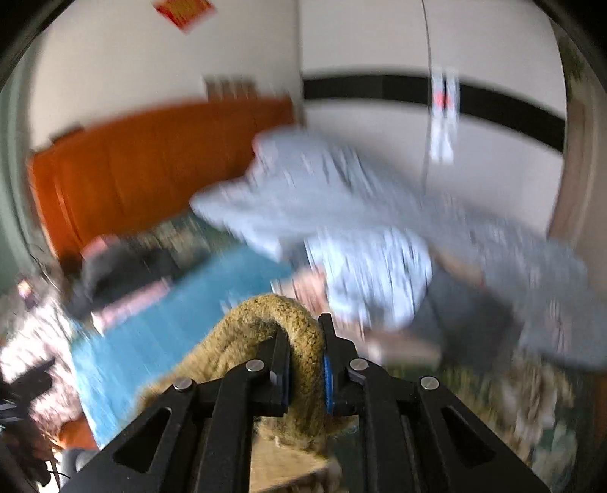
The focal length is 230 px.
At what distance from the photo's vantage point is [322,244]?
2.151ft

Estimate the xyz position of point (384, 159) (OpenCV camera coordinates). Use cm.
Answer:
(61.2, -75.2, 154.7)

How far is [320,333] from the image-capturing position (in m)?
0.092

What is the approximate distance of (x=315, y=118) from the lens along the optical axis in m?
1.706

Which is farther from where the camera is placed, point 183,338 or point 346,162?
point 346,162

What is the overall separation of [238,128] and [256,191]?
546 millimetres

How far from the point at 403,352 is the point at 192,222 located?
3.339ft

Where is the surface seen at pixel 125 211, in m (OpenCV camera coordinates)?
(-0.847, -0.232, 0.862)

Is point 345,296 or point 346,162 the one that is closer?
point 345,296

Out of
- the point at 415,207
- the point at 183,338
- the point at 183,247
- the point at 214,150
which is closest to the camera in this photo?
the point at 183,338

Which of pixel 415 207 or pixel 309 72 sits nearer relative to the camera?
pixel 415 207

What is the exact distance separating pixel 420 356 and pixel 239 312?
1.453ft

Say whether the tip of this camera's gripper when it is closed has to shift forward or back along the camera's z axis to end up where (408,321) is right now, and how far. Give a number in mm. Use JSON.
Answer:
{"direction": "forward", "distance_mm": 356}

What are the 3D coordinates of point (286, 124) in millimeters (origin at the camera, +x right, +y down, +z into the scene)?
(-114, -982, 1486)

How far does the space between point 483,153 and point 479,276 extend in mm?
1171

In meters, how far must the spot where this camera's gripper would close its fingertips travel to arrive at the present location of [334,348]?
0.046

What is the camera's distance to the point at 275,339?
0.093m

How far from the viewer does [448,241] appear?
27.73 inches

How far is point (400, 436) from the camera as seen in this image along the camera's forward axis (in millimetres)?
43

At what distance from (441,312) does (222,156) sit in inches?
51.00

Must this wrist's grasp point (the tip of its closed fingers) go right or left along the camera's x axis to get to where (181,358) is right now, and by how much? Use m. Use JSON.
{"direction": "left", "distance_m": 0.273}

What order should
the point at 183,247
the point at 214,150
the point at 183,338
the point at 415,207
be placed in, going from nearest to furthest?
the point at 183,338
the point at 183,247
the point at 415,207
the point at 214,150

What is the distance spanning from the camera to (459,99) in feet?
3.178

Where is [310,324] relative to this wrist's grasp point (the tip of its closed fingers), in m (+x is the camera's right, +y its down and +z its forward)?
(0.002, -0.010, -0.035)

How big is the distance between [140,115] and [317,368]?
1272mm

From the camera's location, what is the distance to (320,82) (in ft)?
4.895

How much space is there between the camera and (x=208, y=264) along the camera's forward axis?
0.743 metres
